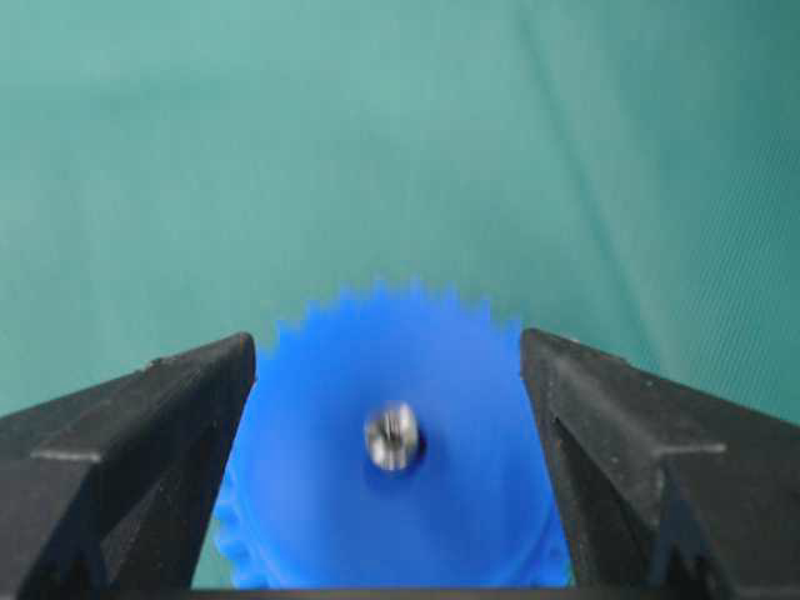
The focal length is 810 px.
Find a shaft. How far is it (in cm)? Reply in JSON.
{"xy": [391, 435], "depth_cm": 16.3}
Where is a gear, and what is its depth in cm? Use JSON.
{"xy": [314, 499], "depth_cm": 16.2}
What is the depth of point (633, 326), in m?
0.225
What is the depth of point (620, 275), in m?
0.231
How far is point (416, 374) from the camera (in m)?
0.169
